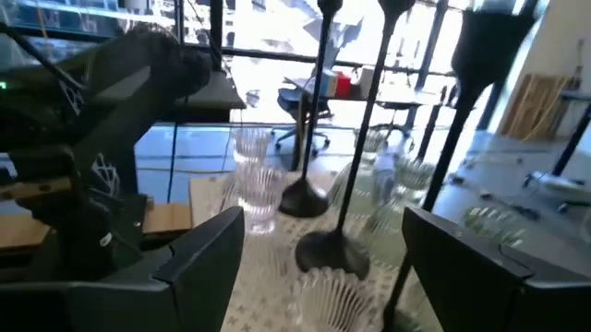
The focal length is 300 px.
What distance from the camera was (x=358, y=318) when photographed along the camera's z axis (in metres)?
0.213

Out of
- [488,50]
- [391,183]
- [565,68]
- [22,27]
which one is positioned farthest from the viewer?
[565,68]

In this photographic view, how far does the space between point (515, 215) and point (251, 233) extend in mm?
2884

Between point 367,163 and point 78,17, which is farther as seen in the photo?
point 78,17

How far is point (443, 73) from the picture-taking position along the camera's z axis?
12.735ft

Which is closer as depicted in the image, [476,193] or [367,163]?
[367,163]

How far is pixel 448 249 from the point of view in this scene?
79 millimetres

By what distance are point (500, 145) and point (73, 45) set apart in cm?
531.9

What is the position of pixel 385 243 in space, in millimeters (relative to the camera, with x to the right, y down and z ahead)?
(75, 69, 269)

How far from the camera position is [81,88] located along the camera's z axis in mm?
328

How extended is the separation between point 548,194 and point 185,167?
3.471m

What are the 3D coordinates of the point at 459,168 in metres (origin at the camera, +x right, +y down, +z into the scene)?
(1.757, 0.021, 3.323)

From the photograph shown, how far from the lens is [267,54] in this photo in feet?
10.250

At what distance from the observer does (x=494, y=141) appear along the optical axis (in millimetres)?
4511

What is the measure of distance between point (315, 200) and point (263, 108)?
307.7cm

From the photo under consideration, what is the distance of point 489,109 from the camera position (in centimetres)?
467.3

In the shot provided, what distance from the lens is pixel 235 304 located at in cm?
21.2

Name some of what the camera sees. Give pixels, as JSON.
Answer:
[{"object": "glass holder", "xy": [328, 297]}]
